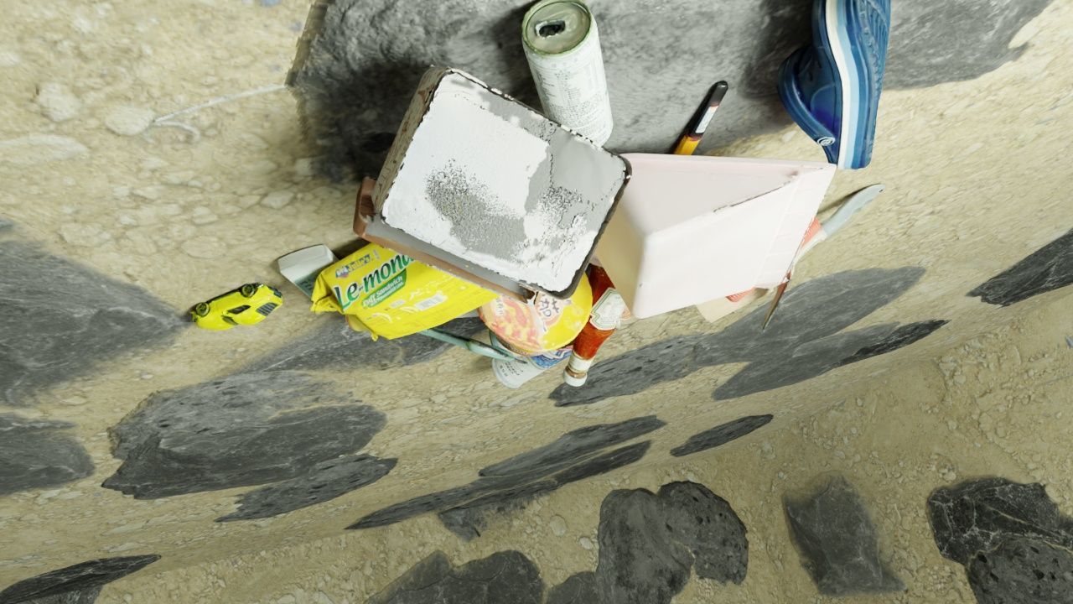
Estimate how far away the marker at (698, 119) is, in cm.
80.4
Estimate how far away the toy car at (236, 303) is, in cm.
87.5
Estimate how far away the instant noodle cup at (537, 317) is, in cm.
99.3
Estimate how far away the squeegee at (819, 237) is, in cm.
109.1
